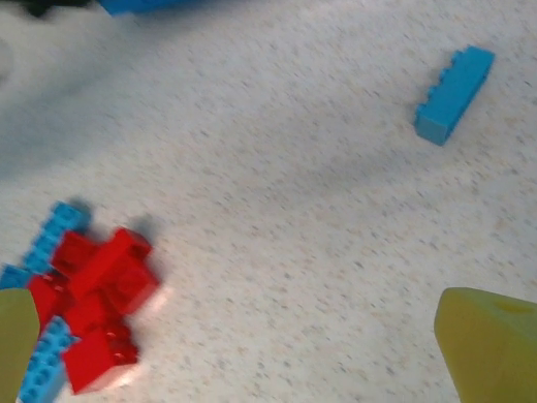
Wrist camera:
Query: The light-blue studded plastic brick located at 450,97: move left or right to align with the gripper?
Result: left
Query: Hey, is the red lego located at 95,361 more than 100 mm away from the gripper's fingertips if you measure in a straight line? (Y/N)
Result: Y
Query: If the gripper stays perfectly still, does the blue brick located at 12,276 have to move to the right to line up with it? (Y/N)
Result: Y
Query: Picture-wise, does getting the light-blue studded plastic brick located at 450,97 to the red lego located at 95,361 require moving it down or up?
Result: down
Query: Does the red lego located at 95,361 need to move down or up in the image so that it reaches the blue brick located at 12,276?
Result: up
